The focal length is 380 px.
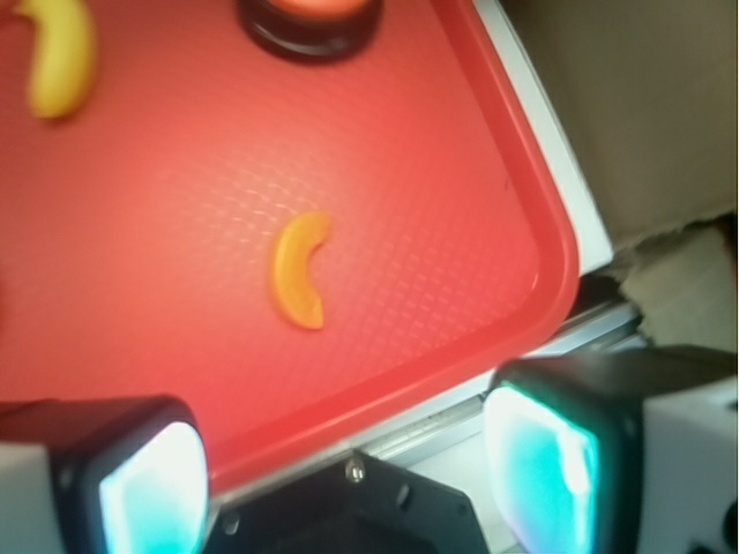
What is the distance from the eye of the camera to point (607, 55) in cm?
21.2

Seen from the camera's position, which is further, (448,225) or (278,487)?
(448,225)

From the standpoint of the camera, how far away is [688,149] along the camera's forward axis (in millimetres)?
188

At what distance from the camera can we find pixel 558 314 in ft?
0.69

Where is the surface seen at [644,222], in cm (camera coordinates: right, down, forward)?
(18.4, -3.8, 22.6)

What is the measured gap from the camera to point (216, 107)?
201 millimetres

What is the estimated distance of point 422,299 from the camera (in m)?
0.21

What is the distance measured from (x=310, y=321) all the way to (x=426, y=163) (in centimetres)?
11.4

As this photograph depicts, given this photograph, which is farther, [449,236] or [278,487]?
[449,236]

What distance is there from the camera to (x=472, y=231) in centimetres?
22.1

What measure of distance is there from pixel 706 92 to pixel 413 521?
0.837 ft

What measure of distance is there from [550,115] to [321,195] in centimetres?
17.2

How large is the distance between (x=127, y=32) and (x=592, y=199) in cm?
30.3

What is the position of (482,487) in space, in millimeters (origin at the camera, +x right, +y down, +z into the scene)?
(72, 113, 204)

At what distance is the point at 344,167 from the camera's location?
210 mm

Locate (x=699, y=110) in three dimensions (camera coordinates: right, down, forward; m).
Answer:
(0.181, -0.090, 0.176)

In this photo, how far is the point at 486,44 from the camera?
0.733ft

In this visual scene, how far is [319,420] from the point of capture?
182 millimetres

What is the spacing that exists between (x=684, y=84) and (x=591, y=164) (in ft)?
0.24

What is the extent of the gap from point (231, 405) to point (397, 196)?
0.14m
